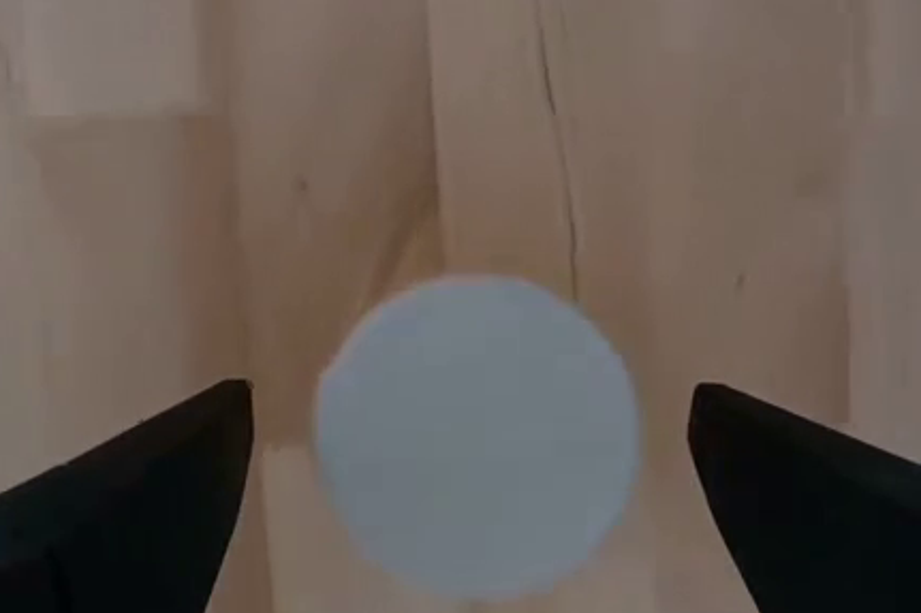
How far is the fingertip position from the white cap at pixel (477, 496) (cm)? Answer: ~1.6 cm
